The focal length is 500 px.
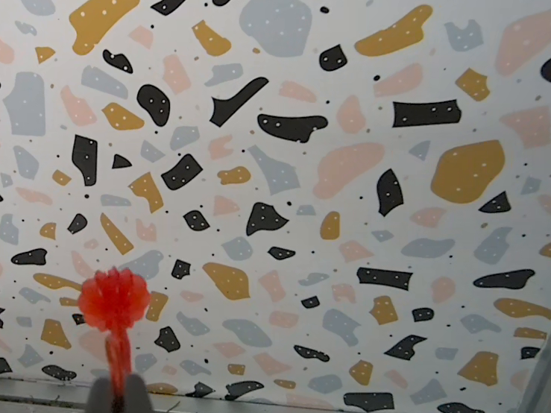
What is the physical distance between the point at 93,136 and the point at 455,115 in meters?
0.32

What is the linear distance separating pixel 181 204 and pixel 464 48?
0.28 metres

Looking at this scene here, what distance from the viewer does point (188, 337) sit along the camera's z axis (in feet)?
2.14

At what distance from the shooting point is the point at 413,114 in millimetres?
483

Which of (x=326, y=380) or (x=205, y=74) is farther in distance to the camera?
(x=326, y=380)

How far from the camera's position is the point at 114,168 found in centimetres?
49.5

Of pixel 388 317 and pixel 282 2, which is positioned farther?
pixel 388 317

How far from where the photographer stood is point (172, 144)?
1.583 feet

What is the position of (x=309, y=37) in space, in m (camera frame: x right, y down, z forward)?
(0.026, -0.132, 0.431)

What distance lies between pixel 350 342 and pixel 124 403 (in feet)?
1.94

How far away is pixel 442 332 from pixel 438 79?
293 mm

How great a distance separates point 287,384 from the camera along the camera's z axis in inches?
27.72

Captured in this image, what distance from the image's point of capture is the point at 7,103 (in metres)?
0.44

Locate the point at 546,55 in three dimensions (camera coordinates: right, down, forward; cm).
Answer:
(20.1, -11.4, 46.0)

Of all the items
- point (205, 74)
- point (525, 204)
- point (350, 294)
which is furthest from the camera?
point (350, 294)

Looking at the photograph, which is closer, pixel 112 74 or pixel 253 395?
pixel 112 74

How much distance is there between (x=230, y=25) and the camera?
16.41 inches

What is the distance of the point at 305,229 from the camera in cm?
55.7

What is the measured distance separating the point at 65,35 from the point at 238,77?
6.28 inches

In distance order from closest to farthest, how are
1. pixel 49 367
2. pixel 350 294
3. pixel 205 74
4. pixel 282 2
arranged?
pixel 282 2 → pixel 205 74 → pixel 350 294 → pixel 49 367

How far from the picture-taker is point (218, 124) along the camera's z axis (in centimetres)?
47.4

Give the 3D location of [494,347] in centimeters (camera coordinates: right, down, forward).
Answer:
(21.8, 13.3, 66.7)

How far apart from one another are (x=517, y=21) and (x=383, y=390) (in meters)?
0.43
